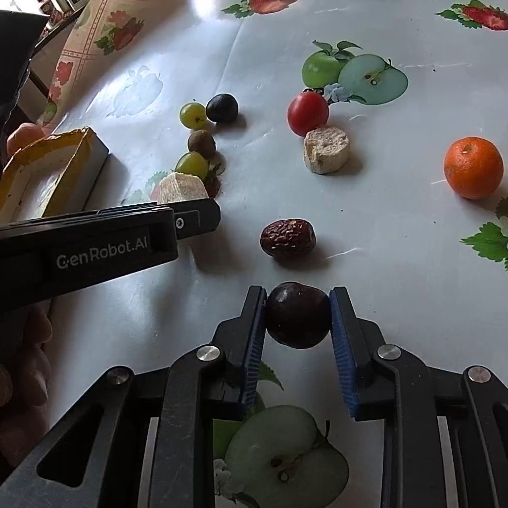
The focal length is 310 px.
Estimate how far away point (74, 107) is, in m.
0.36
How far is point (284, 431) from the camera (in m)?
0.12
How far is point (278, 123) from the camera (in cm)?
23.1
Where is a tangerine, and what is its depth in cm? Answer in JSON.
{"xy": [473, 161], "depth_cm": 14.0}
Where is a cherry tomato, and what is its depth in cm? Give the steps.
Pixel: (307, 112)
Endpoints: (287, 123), (326, 101)
Size in pixels = √((326 - 287)² + (123 - 101)²) = 45 px
Actual size ≈ 3.1 cm
Depth = focal length × actual size / size in pixels = 310 × 3.1 / 45 = 21.4 cm
